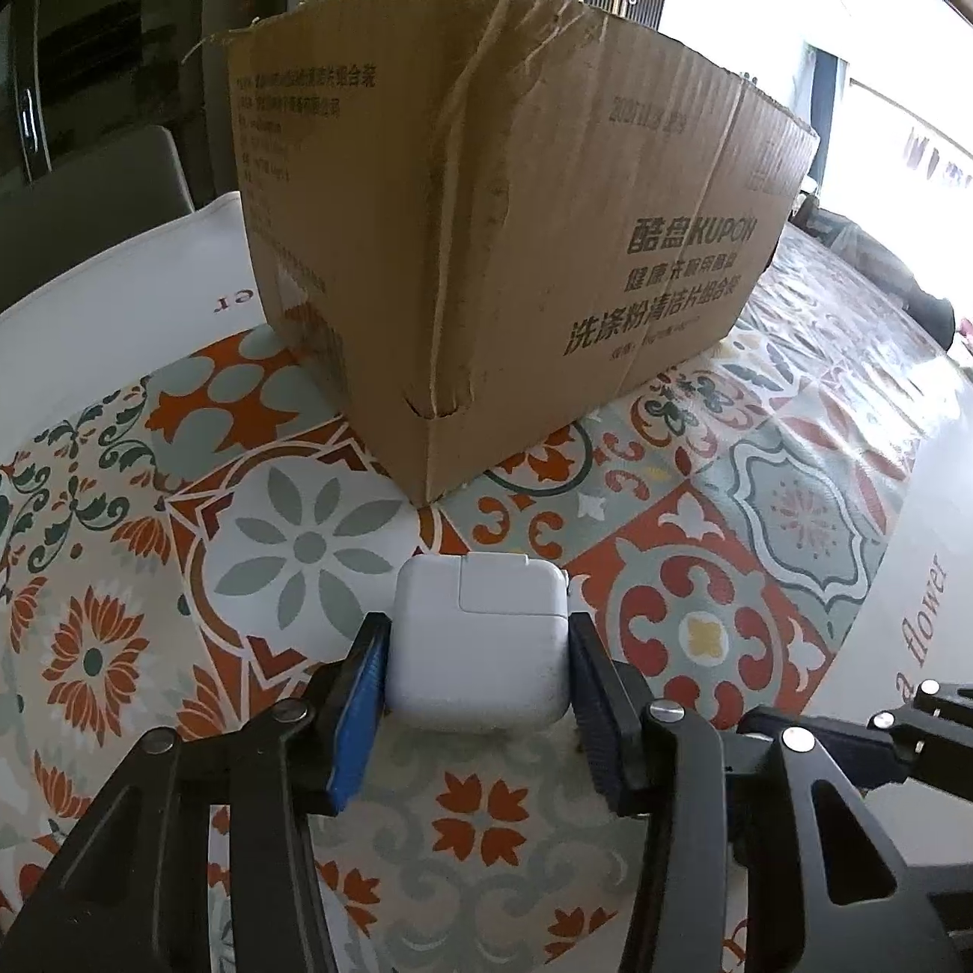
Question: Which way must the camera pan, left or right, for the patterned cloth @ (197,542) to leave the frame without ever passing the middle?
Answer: right

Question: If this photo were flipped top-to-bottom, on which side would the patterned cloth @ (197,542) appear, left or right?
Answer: left

